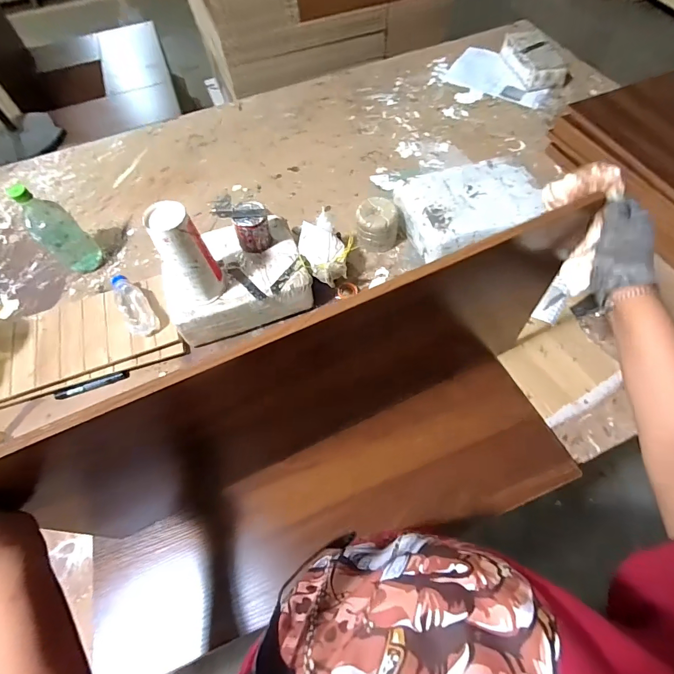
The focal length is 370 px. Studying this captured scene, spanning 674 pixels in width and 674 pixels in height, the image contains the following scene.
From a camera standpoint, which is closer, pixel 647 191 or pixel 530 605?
pixel 530 605

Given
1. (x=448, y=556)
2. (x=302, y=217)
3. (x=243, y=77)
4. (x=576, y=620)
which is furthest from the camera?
(x=243, y=77)

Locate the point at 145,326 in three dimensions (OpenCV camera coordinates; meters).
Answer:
(-0.368, -0.021, 0.714)

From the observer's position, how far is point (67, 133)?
1.908 meters

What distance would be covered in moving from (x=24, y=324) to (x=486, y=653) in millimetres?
951

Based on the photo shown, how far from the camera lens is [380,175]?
0.980 metres

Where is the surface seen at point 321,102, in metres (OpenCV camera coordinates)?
(-0.047, -0.710, 1.122)

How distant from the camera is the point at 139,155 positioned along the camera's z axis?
1033mm

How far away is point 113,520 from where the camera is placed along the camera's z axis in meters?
0.618

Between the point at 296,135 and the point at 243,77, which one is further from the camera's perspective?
the point at 243,77

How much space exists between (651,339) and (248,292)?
57.6cm

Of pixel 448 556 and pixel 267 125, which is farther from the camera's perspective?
pixel 267 125

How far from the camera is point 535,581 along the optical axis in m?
0.239

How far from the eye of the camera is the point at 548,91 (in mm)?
1087

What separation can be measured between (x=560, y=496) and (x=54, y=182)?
1858 millimetres

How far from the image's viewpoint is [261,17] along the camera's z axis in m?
1.524

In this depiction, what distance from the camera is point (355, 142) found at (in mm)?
1038

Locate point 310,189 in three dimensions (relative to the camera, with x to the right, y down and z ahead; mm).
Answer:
(-68, -383, 959)

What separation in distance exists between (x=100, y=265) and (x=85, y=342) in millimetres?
233

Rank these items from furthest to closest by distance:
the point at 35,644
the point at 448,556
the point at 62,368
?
the point at 62,368 → the point at 35,644 → the point at 448,556

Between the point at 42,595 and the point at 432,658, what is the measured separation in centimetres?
34.0

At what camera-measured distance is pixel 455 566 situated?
244 mm

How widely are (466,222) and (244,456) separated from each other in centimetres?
60.4
